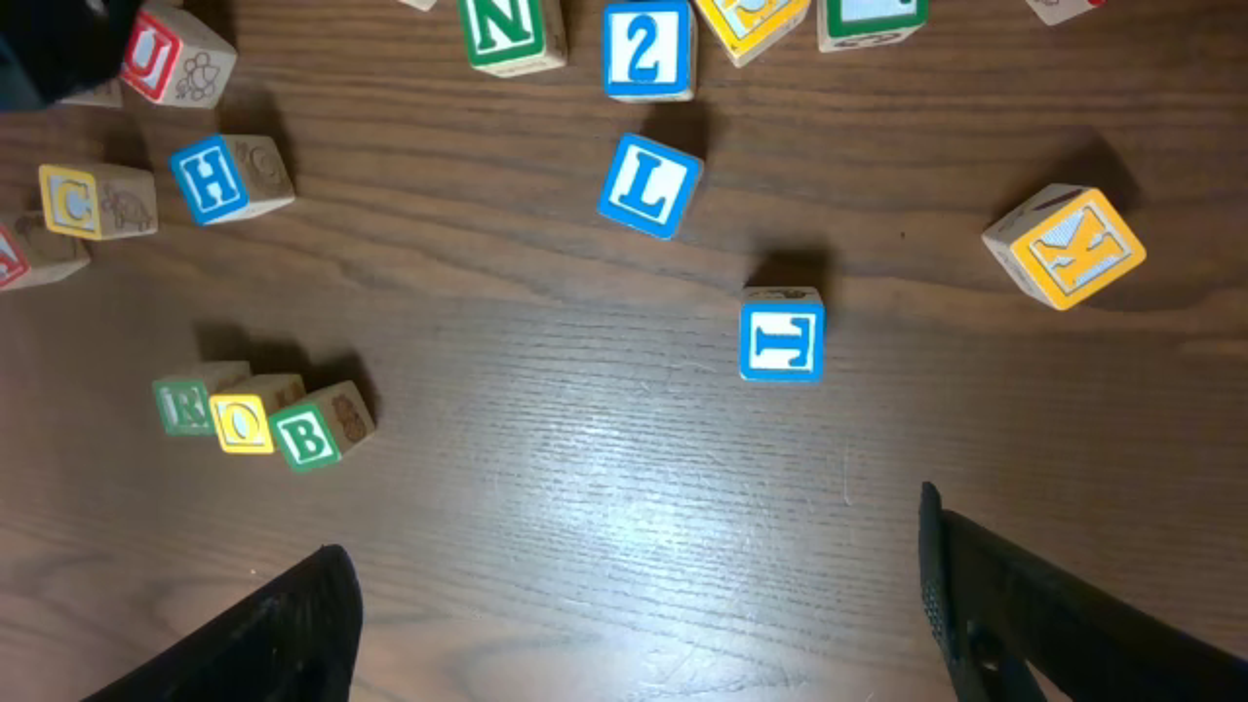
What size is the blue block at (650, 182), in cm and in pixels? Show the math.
Real size ≈ 3.0 cm
Edge pixels: (634, 226), (664, 146)
Size in the image = √((664 − 634)² + (226 − 146)²) = 85 px
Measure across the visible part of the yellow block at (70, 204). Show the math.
Real size ≈ 3.0 cm
Edge pixels: (66, 167), (74, 235)
Size in the image = √((74 − 66)² + (235 − 167)²) = 68 px
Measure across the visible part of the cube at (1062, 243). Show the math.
Real size ≈ 3.8 cm
Edge pixels: (1031, 200), (1096, 289)
Size in the image = √((1096 − 1031)² + (289 − 200)²) = 110 px
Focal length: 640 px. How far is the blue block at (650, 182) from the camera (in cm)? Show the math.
Depth = focal length × real size / size in the image = 640 × 3.0 / 85 = 22.6 cm
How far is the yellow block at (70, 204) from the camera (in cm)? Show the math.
Depth = focal length × real size / size in the image = 640 × 3.0 / 68 = 28.2 cm
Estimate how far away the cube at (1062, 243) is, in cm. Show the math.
Depth = focal length × real size / size in the image = 640 × 3.8 / 110 = 22.1 cm
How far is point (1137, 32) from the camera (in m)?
0.211
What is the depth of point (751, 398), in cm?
27.5
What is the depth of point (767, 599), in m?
0.303
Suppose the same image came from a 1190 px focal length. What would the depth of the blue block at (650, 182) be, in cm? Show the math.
Depth = focal length × real size / size in the image = 1190 × 3.0 / 85 = 42.0 cm
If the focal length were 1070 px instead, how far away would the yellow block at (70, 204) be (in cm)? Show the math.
Depth = focal length × real size / size in the image = 1070 × 3.0 / 68 = 47.2 cm
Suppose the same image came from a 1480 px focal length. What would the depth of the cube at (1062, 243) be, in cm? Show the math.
Depth = focal length × real size / size in the image = 1480 × 3.8 / 110 = 51.1 cm
